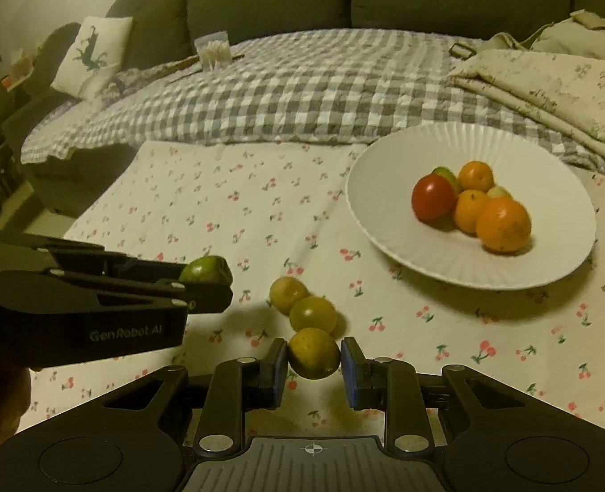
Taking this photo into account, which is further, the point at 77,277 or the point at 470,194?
the point at 470,194

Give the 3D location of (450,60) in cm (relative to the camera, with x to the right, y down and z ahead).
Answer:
(23.7, -30.9, 44.8)

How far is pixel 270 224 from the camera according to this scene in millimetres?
313

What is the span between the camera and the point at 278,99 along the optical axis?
419 millimetres

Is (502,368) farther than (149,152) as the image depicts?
No

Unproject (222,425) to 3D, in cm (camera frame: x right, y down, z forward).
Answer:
(-1.7, 3.7, 6.2)

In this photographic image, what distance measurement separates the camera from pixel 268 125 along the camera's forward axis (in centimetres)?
41.9

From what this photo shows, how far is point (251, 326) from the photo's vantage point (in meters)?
0.239

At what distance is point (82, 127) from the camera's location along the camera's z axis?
0.731 m

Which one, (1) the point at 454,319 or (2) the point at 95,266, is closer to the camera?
(2) the point at 95,266

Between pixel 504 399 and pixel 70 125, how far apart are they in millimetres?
1156

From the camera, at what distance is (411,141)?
0.308 meters

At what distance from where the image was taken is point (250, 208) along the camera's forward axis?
1.123 feet

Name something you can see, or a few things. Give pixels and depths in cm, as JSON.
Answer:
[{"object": "yellow-green fruit", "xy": [314, 354], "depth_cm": 12.8}, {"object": "red fruit", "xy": [433, 197], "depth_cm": 24.2}, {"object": "white plate", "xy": [403, 144], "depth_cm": 30.6}]

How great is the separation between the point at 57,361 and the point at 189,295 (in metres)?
0.081

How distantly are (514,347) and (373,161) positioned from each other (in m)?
0.197

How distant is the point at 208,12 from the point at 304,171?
0.913 meters

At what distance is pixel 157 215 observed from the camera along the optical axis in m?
0.379
